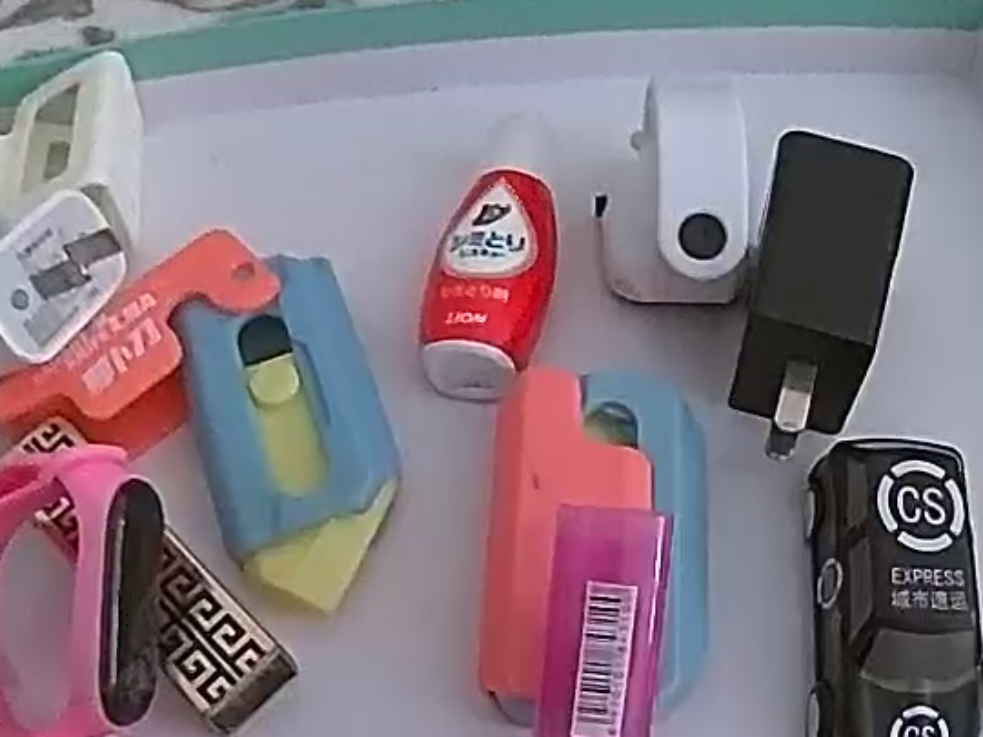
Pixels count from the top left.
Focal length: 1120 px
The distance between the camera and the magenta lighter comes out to 184 mm.
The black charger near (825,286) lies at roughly 214 mm from the camera.
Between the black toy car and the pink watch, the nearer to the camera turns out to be the black toy car.
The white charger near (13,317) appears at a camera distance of 216 mm.
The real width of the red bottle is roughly 26 mm.
